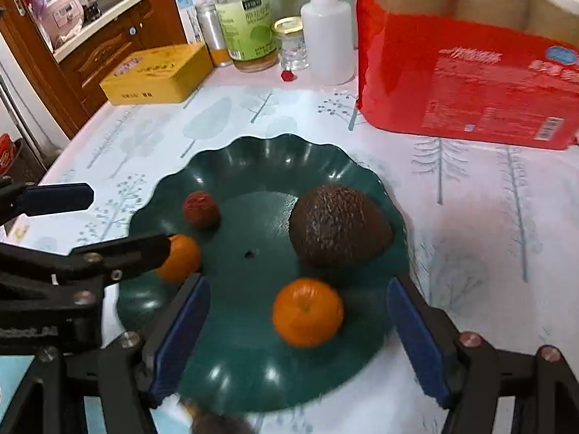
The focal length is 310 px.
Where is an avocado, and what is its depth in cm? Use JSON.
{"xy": [337, 228], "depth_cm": 19.6}
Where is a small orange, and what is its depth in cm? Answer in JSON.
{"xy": [306, 311], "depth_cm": 18.0}
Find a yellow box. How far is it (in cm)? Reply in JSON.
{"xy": [157, 75], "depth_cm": 38.1}
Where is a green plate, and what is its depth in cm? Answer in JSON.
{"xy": [240, 368], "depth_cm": 19.0}
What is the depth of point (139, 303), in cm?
21.7
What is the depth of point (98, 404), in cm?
17.8
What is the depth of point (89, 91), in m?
1.026
